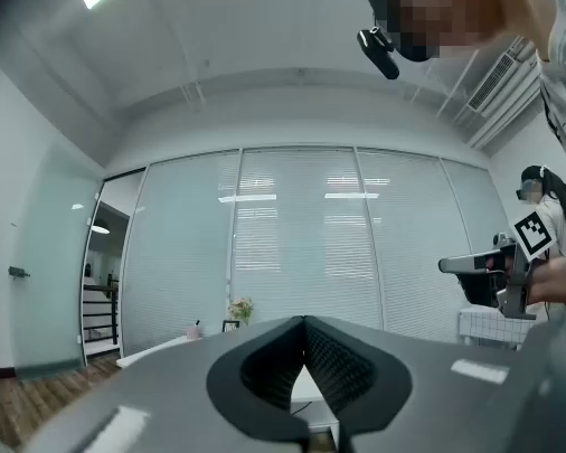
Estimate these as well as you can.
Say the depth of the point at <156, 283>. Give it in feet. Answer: 3.9 ft
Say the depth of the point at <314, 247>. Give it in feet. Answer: 4.0 ft
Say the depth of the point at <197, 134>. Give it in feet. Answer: 5.6 ft
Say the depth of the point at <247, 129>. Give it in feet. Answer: 5.4 ft
